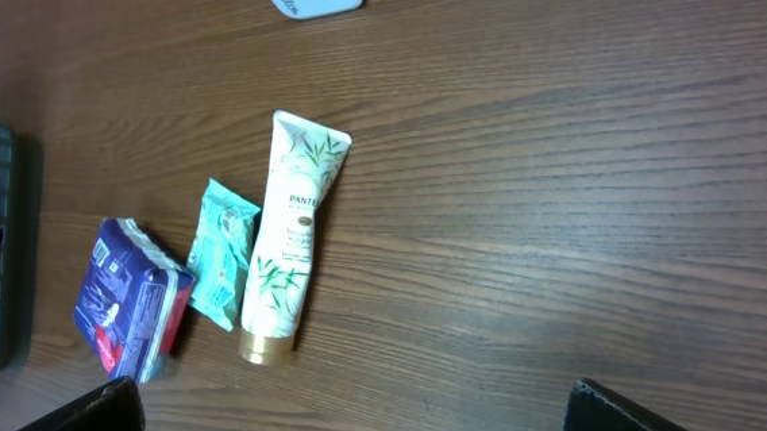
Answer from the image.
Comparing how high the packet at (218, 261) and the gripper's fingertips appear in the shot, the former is higher.
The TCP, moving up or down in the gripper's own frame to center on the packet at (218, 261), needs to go 123 mm down.
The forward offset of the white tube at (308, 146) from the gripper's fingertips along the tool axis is 294 mm.
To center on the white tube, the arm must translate left.
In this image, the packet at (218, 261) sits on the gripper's left.
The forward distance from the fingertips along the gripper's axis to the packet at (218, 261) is 306 mm.
